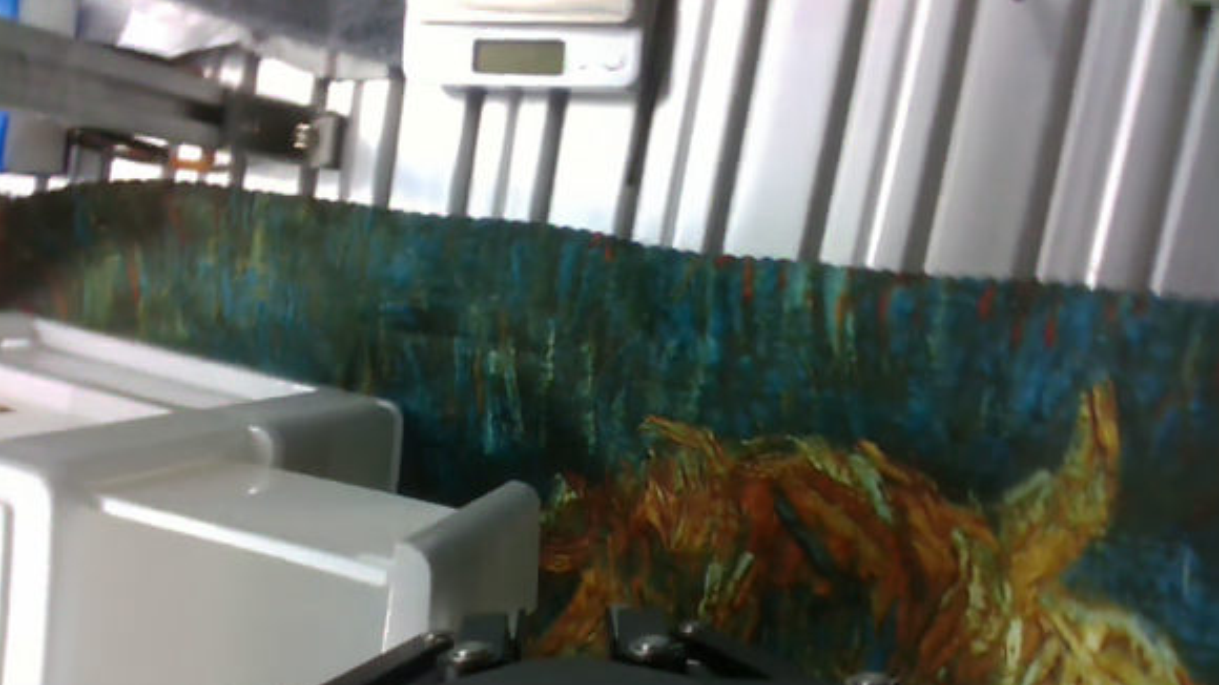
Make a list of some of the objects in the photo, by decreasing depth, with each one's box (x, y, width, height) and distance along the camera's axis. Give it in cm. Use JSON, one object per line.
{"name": "metal bar", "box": [229, 53, 32, 136], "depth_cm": 46.6}
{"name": "metal bar", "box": [338, 82, 28, 120], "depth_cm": 44.8}
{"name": "metal bar", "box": [372, 76, 34, 132], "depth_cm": 44.1}
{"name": "metal bar", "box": [448, 88, 37, 128], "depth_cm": 43.2}
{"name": "metal bar", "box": [530, 90, 40, 135], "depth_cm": 41.8}

